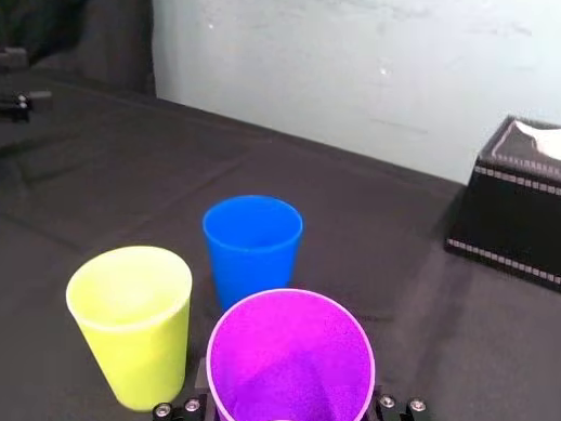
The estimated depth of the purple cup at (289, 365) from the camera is 18.3 cm.
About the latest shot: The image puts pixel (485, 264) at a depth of 38.3 cm.
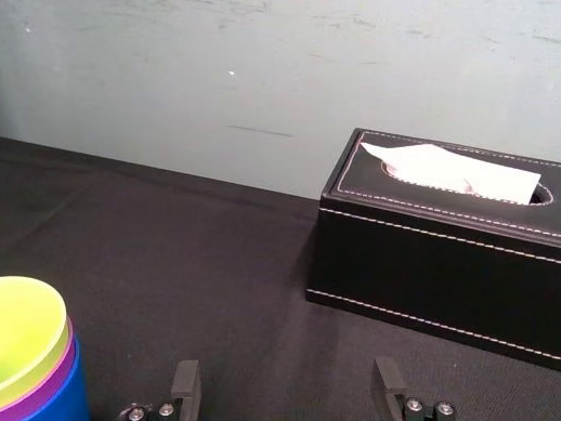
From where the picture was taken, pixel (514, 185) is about 28.6 cm away.
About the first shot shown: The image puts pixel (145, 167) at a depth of 50.9 cm.
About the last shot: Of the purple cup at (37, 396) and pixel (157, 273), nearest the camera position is the purple cup at (37, 396).
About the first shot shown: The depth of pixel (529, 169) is 33.5 cm.
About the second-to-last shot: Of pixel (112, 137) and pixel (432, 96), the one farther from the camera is pixel (432, 96).
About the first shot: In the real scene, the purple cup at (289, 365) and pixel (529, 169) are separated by 25.9 cm, point to point.
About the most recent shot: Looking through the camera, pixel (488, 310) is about 28.2 cm away.
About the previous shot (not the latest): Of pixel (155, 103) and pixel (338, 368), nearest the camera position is pixel (338, 368).
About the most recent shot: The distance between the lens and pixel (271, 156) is 74.7 cm.
